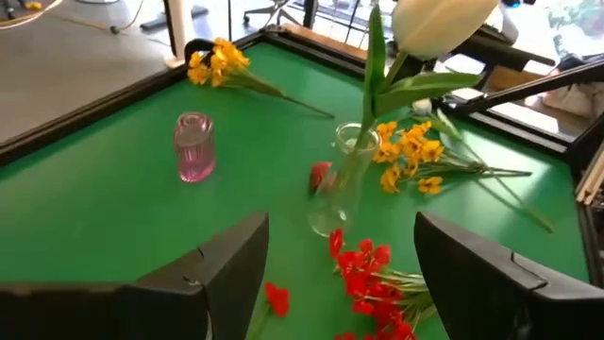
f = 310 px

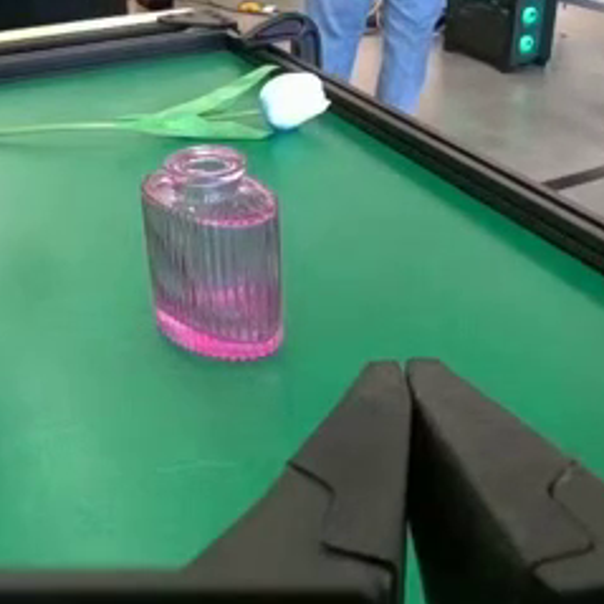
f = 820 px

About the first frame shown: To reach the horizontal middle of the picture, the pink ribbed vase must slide right.
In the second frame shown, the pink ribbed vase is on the left.
